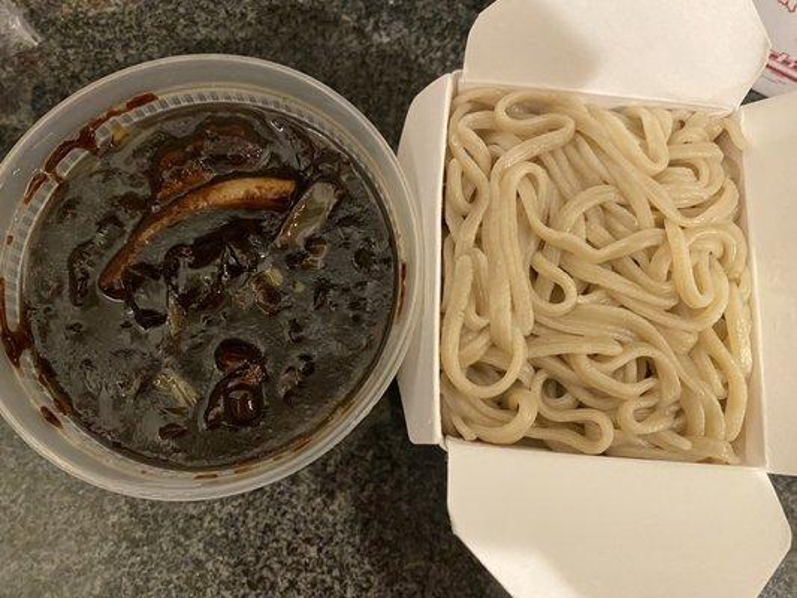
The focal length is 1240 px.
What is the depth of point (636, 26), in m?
0.35
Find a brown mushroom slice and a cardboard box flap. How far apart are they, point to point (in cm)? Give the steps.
Brown mushroom slice: pixel (192, 207), depth ≈ 32.5 cm
Cardboard box flap: pixel (431, 201), depth ≈ 33.8 cm
Offset across the image ≈ 6.3 cm
Depth offset = 33.8 - 32.5 = 1.3 cm
Total distance = √(offset across the image² + depth offset²) = √(6.3² + 1.3²) = 6.4 cm
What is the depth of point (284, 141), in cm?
33.6
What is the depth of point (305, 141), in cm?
33.7
